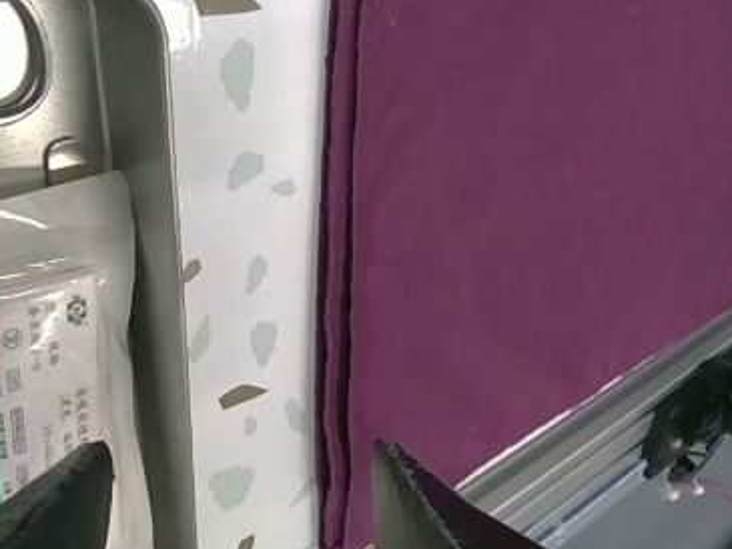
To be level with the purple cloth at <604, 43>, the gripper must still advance 0.170 m.
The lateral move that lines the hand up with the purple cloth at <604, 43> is 0.120 m right.
